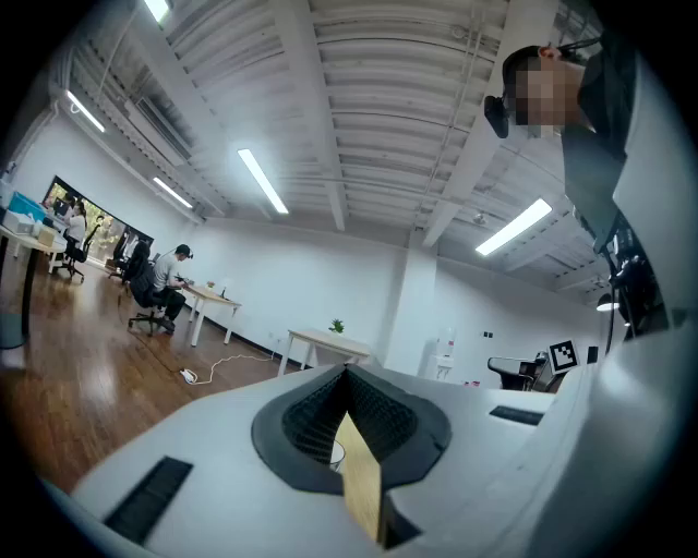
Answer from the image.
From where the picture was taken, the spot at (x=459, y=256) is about 287 cm away.
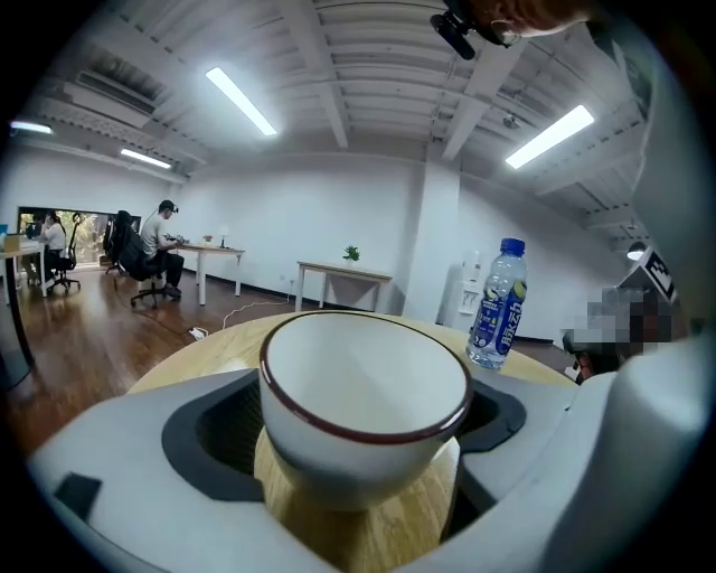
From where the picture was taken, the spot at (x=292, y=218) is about 269 cm away.
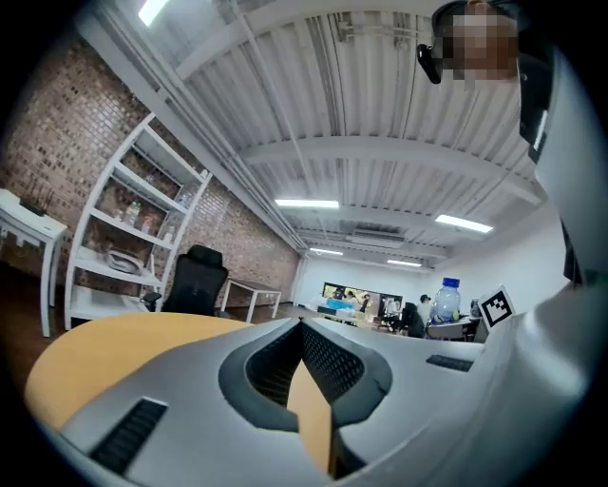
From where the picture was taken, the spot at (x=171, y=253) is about 117 cm away.
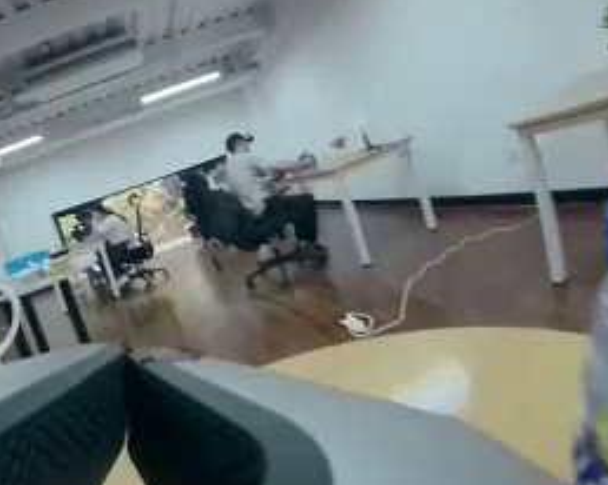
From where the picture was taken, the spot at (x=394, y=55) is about 324 cm away.
